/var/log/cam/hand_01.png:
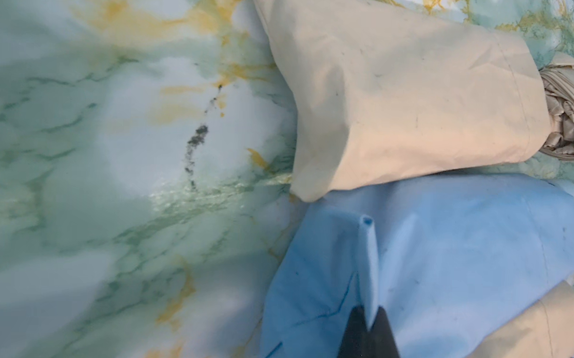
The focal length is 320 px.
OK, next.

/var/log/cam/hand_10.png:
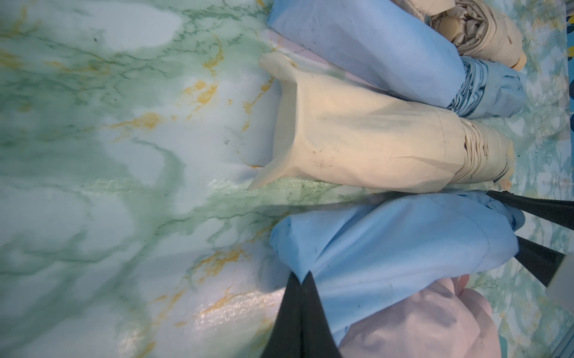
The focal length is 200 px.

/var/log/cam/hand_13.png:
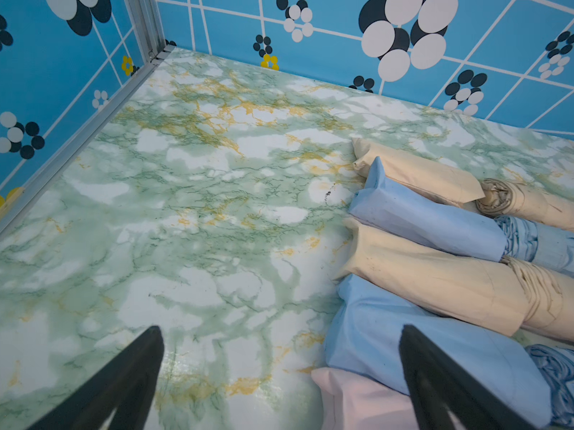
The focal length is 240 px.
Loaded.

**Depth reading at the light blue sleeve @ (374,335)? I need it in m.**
Around 0.204 m.

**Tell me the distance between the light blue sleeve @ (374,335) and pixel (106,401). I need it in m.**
Around 0.188 m.

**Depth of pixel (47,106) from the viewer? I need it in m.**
Around 0.301 m.

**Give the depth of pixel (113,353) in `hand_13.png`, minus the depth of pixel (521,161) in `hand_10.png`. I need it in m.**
-0.140 m.

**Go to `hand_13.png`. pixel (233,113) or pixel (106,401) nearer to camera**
Pixel (106,401).

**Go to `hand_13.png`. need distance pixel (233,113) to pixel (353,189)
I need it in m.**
Around 0.219 m.

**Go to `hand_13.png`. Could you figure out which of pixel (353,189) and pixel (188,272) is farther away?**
Pixel (353,189).

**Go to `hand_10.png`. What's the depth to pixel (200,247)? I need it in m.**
Around 0.113 m.

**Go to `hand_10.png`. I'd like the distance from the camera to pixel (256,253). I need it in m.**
Around 0.128 m.

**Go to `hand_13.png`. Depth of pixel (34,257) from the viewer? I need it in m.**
Around 0.222 m.

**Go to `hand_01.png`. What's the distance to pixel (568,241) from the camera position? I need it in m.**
Around 0.145 m.

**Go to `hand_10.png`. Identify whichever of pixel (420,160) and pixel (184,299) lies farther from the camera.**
Pixel (420,160).

